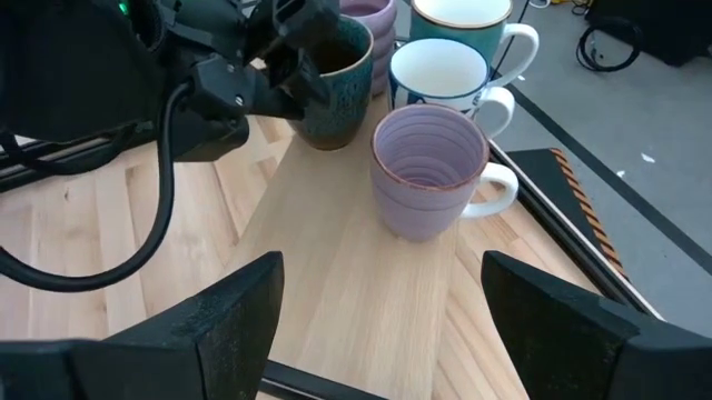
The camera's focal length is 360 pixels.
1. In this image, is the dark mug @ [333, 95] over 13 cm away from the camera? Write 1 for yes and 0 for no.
1
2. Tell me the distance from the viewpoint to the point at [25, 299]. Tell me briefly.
Somewhere near 47.3 cm.
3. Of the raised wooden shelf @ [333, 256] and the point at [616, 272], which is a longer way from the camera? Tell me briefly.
The point at [616, 272] is further.
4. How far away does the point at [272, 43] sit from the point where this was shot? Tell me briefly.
That's 24.3 cm.
